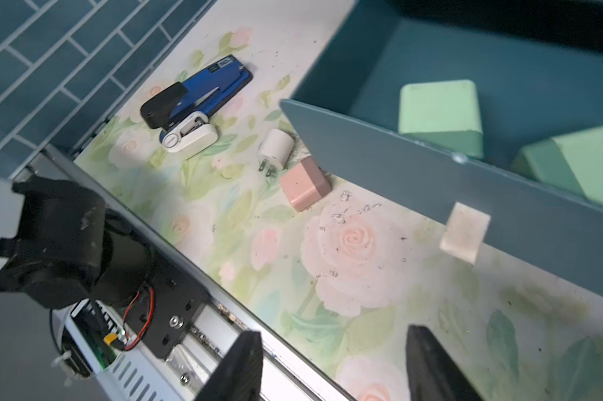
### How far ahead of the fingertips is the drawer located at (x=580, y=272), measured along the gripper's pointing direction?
3.3 centimeters

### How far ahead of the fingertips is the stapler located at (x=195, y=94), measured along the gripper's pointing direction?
36.6 centimeters

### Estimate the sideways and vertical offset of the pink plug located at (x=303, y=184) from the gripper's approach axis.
2.4 centimeters left, 9.3 centimeters down

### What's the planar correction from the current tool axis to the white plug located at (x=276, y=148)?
5.8 centimeters left, 7.2 centimeters down

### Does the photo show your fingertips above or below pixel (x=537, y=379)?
Above

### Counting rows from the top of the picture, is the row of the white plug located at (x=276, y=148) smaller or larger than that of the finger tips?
Smaller

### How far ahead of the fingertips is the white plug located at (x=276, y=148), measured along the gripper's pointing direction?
27.7 centimeters

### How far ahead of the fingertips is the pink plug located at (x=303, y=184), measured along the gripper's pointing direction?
23.6 centimeters

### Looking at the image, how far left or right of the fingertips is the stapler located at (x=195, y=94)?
17.9 centimeters left

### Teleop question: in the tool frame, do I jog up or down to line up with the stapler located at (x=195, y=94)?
Down

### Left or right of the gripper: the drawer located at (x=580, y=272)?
Right

